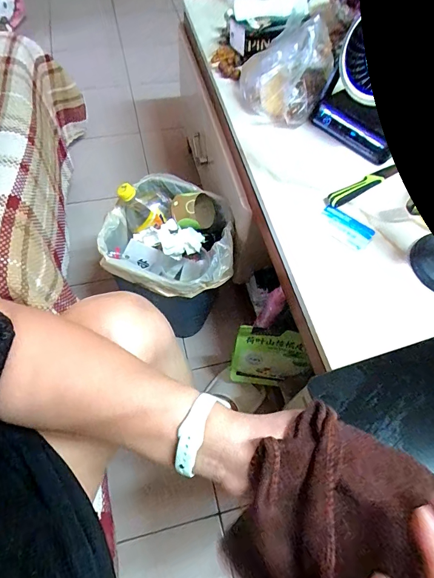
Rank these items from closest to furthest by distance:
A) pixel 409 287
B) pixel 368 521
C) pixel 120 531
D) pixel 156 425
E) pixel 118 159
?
pixel 368 521 < pixel 156 425 < pixel 409 287 < pixel 120 531 < pixel 118 159

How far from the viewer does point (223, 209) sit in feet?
2.335

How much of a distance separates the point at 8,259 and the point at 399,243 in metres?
0.601

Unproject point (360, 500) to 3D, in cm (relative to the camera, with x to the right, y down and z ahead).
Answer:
(9.5, 14.1, 23.3)

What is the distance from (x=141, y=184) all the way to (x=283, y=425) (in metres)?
0.602

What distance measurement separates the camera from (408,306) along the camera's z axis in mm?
465

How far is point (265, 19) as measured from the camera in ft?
2.279

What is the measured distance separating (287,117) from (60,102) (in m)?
0.764

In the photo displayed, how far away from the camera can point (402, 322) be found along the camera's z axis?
448 millimetres

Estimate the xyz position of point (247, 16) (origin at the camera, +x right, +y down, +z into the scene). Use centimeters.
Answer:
(6.2, -56.3, 72.3)

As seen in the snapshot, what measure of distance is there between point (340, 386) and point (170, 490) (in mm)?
494

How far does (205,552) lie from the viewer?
0.671 meters

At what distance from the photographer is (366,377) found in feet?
1.332

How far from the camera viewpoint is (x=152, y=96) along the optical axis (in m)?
1.309

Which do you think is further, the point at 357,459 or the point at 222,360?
the point at 222,360

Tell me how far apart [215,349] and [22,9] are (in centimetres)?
182.2

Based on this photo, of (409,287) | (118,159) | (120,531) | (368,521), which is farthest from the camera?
(118,159)

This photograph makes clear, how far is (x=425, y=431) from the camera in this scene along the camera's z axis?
378 millimetres

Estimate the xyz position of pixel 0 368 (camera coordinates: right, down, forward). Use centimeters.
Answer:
(-17.3, 6.3, 28.1)

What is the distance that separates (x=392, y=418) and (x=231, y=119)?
570 millimetres

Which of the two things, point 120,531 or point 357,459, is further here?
point 120,531

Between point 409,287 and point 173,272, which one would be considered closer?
point 409,287

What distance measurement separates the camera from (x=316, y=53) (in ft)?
1.890
